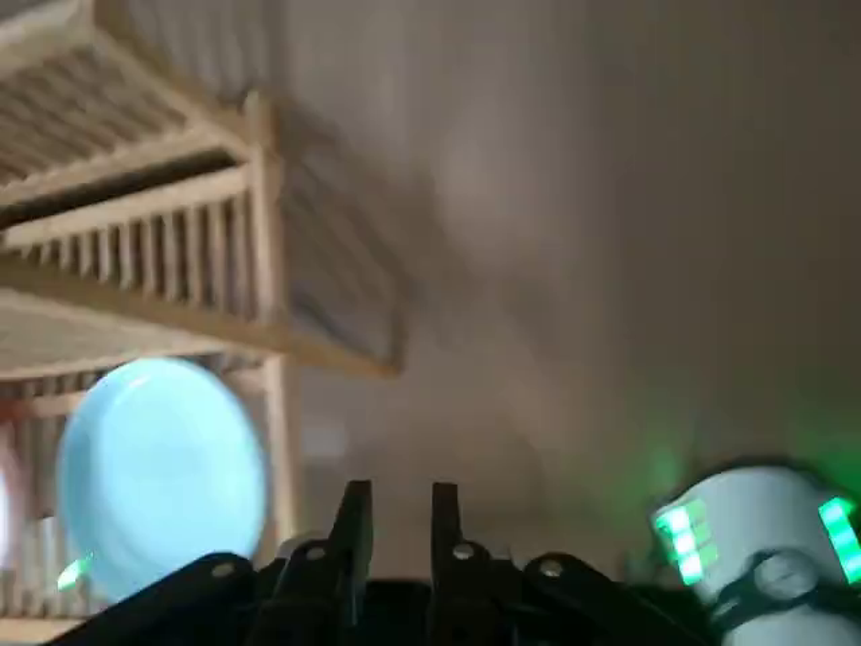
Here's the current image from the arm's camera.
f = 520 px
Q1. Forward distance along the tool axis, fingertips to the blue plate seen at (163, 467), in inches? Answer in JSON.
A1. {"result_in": 8.7}

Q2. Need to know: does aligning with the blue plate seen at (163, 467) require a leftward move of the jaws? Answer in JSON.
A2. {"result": true}

